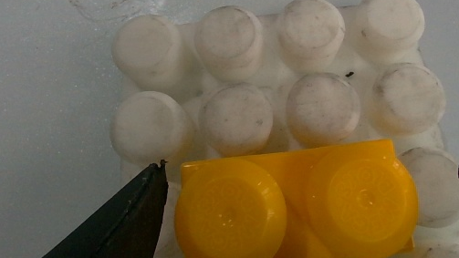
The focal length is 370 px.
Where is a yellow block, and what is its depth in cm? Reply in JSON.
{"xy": [255, 212], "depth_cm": 8.8}
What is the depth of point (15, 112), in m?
0.16
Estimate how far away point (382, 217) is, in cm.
8.8
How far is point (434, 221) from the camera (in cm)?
12.0
